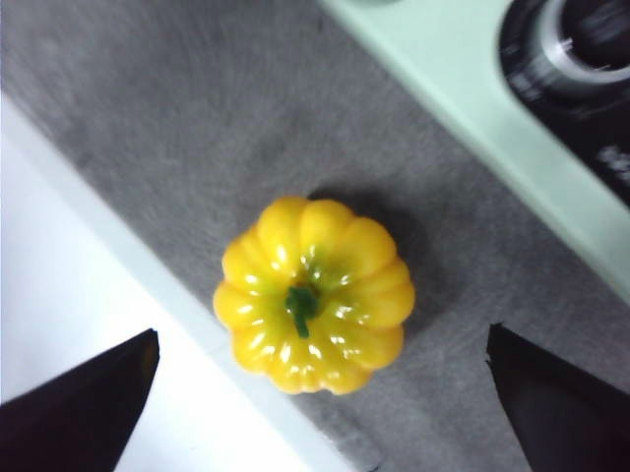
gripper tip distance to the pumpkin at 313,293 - 4.6cm
